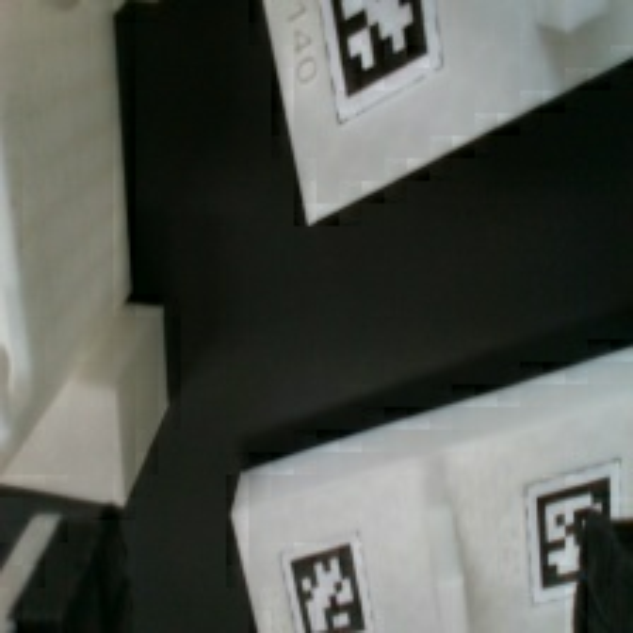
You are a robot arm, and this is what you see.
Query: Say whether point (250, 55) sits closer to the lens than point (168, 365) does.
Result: Yes.
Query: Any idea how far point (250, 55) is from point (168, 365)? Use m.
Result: That's roughly 0.062 metres.
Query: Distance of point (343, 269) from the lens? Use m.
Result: Around 0.133 metres.
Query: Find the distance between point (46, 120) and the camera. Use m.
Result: It's 0.100 metres away.
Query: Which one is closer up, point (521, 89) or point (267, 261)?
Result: I'd say point (521, 89).
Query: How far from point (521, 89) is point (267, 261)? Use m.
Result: The distance is about 0.073 metres.
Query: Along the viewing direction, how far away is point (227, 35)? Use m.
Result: 0.121 metres or so.
